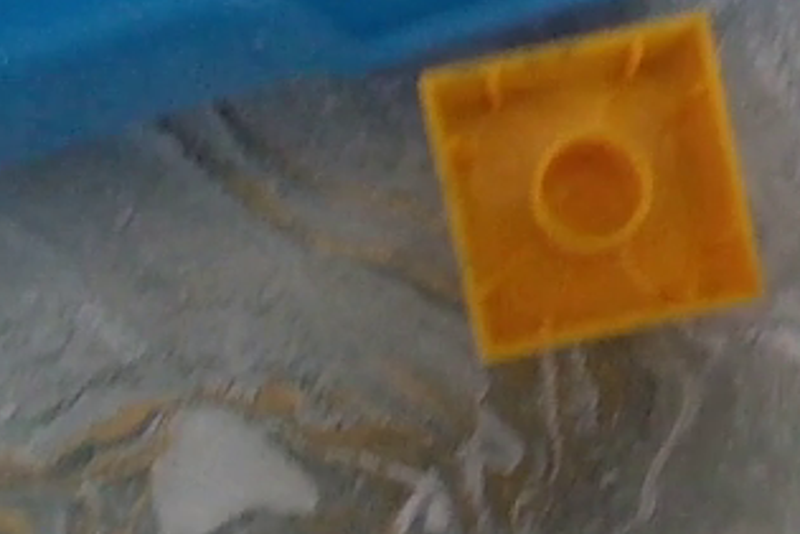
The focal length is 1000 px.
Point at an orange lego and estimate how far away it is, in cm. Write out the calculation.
Location: (587, 148)
Endpoints: (450, 218), (735, 156)
Apparent size = √((735 - 450)² + (218 - 156)²) = 292 px
Real size ≈ 3.1 cm
Depth = focal length · real size / apparent size = 1000 · 3.1 / 292 = 10.6 cm
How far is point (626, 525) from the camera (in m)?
0.13
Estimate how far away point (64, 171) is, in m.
0.13
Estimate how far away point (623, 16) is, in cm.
12.8
